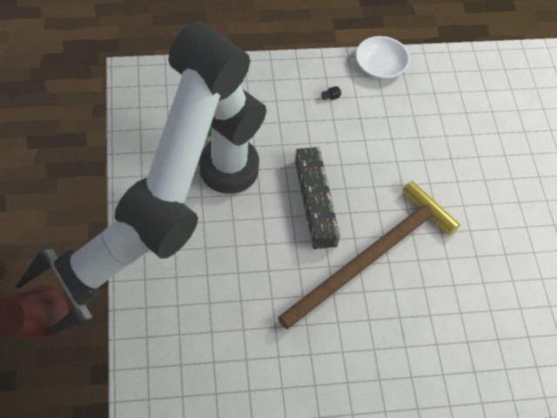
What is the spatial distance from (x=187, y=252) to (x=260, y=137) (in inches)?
10.34

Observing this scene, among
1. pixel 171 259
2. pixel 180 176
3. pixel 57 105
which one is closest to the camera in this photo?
pixel 180 176

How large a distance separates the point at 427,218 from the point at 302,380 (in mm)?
352

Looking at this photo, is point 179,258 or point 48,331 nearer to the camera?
point 48,331

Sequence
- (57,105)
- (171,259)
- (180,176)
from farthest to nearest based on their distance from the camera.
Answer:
1. (57,105)
2. (171,259)
3. (180,176)

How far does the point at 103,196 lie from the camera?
2329 millimetres

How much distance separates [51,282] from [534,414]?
1.316m

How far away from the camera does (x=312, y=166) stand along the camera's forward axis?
1.452m

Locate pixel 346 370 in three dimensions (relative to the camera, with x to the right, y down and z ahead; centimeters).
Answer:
(10.3, 24.3, 130.5)

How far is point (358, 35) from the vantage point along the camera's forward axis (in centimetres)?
269.1

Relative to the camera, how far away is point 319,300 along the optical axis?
1341 mm

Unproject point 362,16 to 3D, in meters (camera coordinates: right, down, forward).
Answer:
(0.265, -0.609, 2.735)

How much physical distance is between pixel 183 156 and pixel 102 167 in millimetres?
1272

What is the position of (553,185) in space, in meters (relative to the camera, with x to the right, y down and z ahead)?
(0.478, -0.042, 1.507)

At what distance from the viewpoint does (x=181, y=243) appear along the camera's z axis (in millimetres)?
1187

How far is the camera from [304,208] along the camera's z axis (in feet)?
4.763

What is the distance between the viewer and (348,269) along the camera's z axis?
1.367m

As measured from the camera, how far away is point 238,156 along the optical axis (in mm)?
1404

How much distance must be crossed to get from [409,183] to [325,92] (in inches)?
9.45

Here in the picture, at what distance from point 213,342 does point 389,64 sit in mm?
643

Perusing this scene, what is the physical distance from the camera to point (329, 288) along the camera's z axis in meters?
1.349

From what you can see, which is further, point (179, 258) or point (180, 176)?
point (179, 258)
